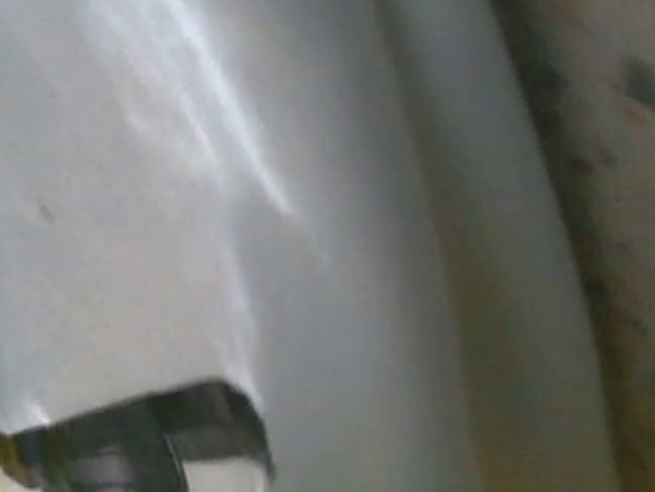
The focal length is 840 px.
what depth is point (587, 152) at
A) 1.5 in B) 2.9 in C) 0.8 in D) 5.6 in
B

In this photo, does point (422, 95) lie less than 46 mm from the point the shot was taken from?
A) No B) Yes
A

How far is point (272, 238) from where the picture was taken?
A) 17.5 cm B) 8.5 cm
B

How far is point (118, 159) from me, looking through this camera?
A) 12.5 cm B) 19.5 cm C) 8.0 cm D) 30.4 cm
A

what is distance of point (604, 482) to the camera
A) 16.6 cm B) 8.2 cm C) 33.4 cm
B

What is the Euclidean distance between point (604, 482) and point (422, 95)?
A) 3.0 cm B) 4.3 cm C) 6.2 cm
B

